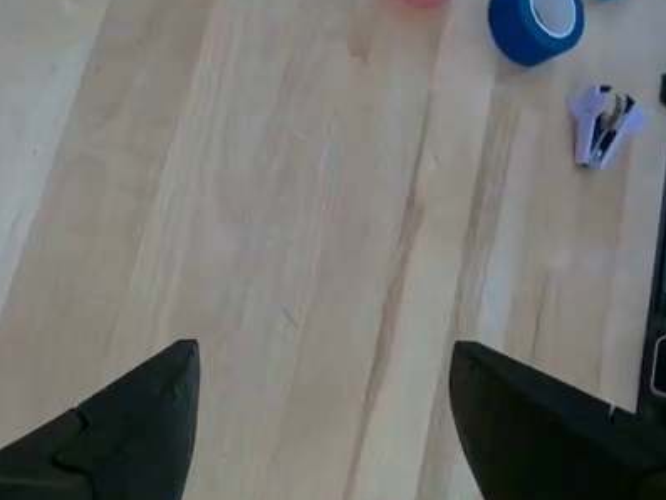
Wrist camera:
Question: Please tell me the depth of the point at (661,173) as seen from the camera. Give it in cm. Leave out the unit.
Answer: 45.6

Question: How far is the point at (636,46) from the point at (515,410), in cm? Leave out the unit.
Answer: 46.1

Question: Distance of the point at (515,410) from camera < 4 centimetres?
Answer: No.

